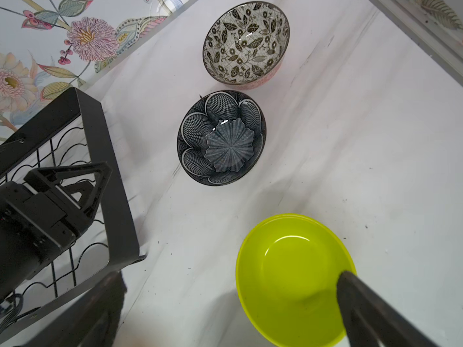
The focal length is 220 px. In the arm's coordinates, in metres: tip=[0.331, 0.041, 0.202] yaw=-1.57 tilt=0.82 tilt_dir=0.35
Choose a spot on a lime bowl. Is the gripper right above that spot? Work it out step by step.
Lime bowl: at (291, 279)
Spot straight below the gripper: (277, 250)
Offset right in the picture: about 0.013 m
Offset up in the picture: about -0.029 m
Picture right, in the arm's axes = (cos(yaw), sin(yaw)) = (cos(-1.57), sin(-1.57)) = (0.001, -1.000)
Picture up, in the arm's axes = (-sin(yaw), cos(yaw)) = (1.000, 0.001)
Move = offset right * picture right + offset up * picture up = 0.013 * (0.001, -1.000) + (-0.029) * (1.000, 0.001) = (-0.029, -0.013) m
New position = tip + move = (0.331, 0.041) + (-0.029, -0.013) = (0.302, 0.028) m
Distance to move = sqrt((-0.029)^2 + (-0.013)^2) = 0.032 m
Lined up (within 0.02 m)? 0.032 >= 0.02, so no
